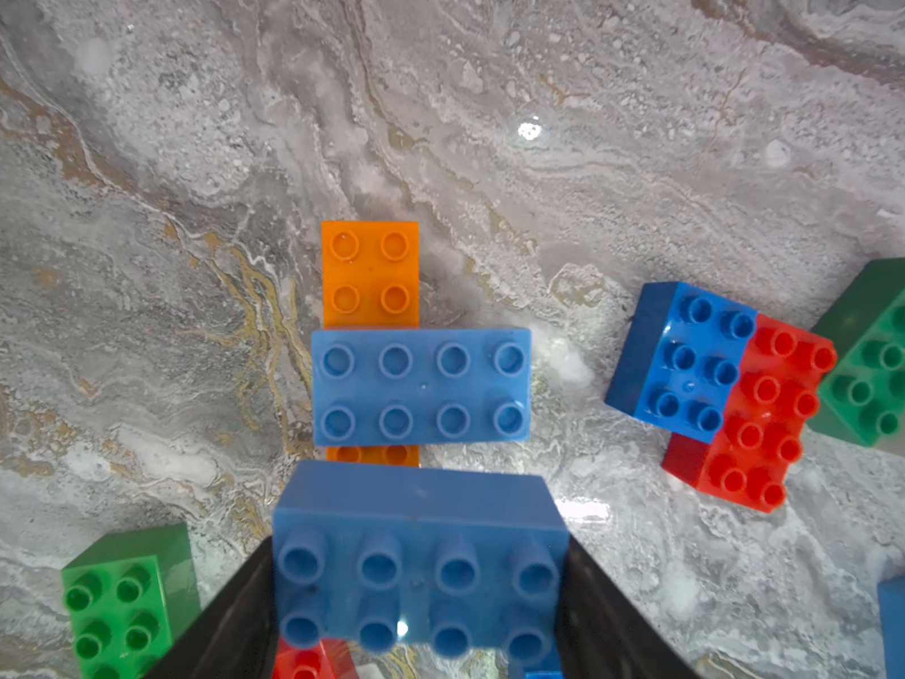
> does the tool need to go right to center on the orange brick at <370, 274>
no
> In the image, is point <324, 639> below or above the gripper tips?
below
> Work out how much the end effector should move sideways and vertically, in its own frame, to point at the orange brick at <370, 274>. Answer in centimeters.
left: 1.5 centimeters and up: 4.8 centimeters
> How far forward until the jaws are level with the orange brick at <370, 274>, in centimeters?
about 5.6 centimeters
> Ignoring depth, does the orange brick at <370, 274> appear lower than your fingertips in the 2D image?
no
